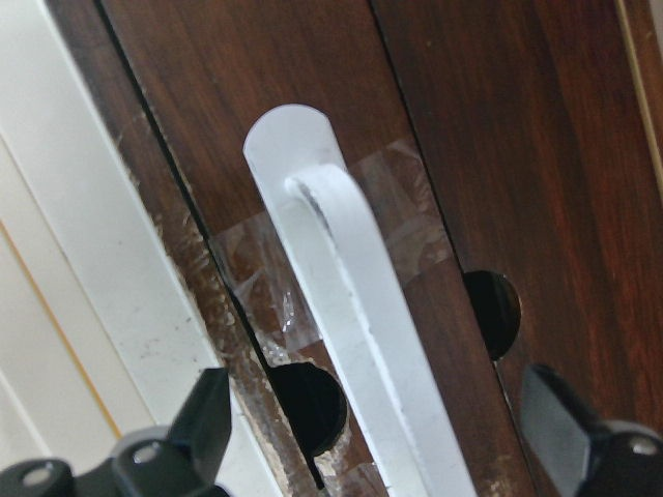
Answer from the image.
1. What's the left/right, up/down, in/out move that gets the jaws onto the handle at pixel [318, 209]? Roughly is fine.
Seen from the gripper's frame, the fingertips reach the handle at pixel [318, 209] by moving 2 cm to the left, 5 cm up and 1 cm back.
